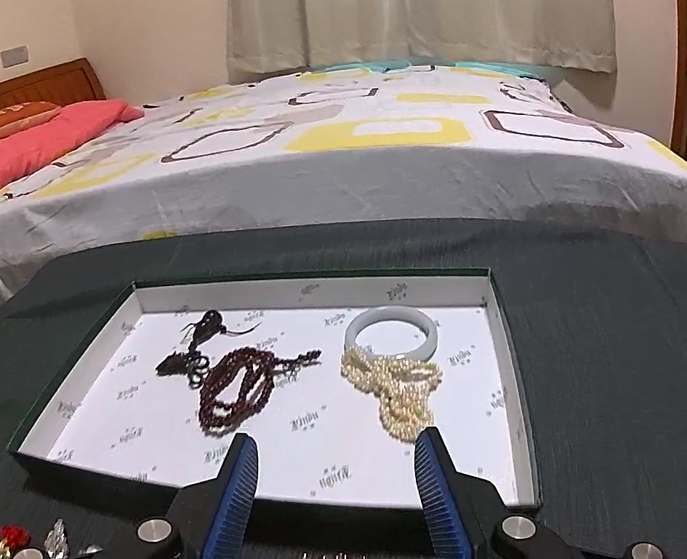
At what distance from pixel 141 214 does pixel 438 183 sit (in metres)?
0.433

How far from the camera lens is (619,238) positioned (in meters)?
0.472

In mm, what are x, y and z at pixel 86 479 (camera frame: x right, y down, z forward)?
(-151, 112, 210)

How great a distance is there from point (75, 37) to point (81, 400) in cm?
237.5

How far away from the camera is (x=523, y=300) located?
36.9cm

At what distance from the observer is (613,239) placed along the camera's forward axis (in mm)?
470

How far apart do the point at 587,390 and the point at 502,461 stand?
0.092 m

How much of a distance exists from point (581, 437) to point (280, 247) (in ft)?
1.237

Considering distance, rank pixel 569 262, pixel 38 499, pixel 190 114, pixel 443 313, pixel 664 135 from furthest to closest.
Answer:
pixel 664 135 > pixel 190 114 > pixel 569 262 > pixel 443 313 > pixel 38 499

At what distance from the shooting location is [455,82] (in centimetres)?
122.0

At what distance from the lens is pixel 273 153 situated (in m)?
0.595

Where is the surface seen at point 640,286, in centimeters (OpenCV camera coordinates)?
(29.9, -0.2, 37.8)

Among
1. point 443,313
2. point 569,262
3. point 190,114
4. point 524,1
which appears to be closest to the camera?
point 443,313

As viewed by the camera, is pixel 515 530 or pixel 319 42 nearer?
pixel 515 530

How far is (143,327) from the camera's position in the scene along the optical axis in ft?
1.258

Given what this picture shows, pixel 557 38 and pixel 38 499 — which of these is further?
pixel 557 38

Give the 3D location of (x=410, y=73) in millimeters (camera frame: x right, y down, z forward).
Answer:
(244, -763, 1507)

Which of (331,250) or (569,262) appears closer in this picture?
(569,262)

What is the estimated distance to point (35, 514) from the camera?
21.2cm

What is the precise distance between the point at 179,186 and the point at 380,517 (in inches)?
21.78

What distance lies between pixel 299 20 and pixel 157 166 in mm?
1336

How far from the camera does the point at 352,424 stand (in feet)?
0.865

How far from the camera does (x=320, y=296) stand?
1.213 ft
